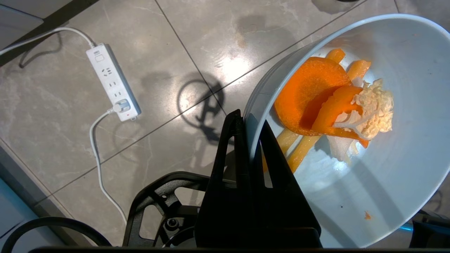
Can I get the width of the white power strip at (100, 55) in millimeters? Just the number.
63
What is the longest dimension of the white power strip at (100, 55) in millimeters? Just the number.
217
